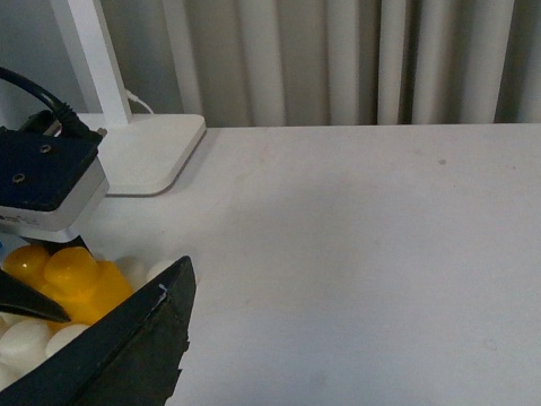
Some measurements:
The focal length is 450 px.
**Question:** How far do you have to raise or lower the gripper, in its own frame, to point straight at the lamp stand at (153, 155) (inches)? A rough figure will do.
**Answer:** 6 inches down.

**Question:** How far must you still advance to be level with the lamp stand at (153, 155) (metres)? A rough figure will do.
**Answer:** 0.33 metres.

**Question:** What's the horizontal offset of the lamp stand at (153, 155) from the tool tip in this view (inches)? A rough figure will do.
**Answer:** 8 inches left.

